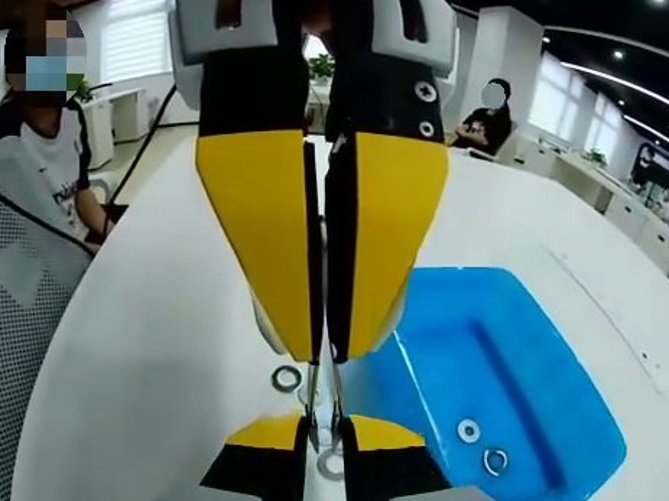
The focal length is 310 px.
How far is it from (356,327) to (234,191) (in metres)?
0.036

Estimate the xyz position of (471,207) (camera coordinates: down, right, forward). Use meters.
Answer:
(-0.072, 0.217, 0.449)

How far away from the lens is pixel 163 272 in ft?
0.757

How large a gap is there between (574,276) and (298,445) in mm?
428

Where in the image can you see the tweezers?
(312, 391)

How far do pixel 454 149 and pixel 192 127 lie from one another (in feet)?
11.796

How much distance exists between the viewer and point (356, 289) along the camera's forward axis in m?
0.060

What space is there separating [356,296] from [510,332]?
190mm

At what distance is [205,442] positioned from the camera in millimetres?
126

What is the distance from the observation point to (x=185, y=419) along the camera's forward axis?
0.439ft

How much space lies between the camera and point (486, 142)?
195.2 centimetres

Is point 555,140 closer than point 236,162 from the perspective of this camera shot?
No

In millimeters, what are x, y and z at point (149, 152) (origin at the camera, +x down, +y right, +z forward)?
(-1166, -2075, 2895)

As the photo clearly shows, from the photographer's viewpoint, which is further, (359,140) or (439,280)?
(439,280)

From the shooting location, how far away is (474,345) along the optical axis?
0.206 meters

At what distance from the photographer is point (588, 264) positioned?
0.370 m

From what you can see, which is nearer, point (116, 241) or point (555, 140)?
point (116, 241)

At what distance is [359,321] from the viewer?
61 millimetres
